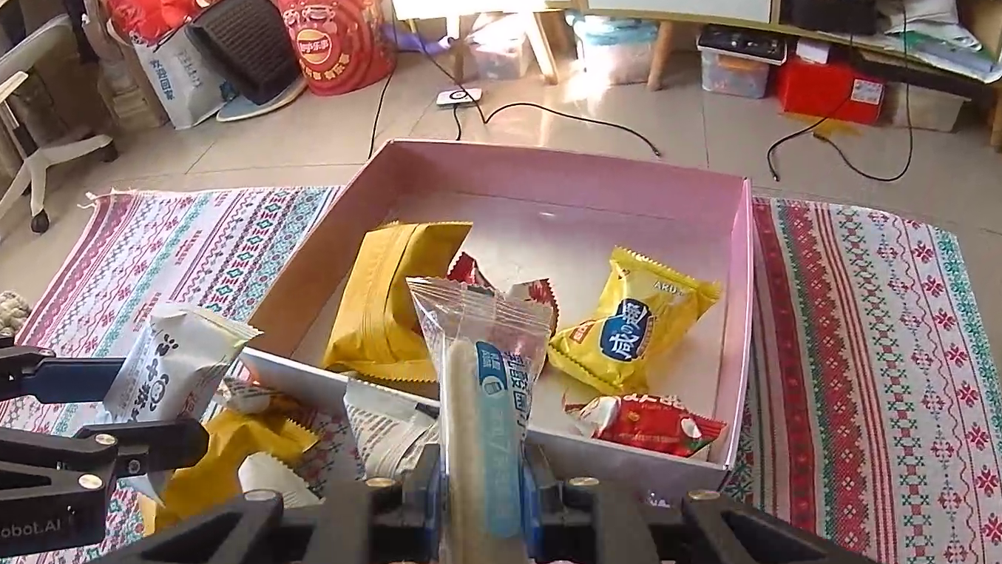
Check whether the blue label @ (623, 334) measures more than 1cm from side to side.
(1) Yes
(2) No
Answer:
1
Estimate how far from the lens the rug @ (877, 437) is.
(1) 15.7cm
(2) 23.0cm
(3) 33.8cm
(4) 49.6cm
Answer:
2
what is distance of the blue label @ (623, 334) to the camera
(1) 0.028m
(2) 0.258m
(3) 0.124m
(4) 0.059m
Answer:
2
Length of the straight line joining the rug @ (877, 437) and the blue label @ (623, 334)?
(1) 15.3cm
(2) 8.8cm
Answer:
1
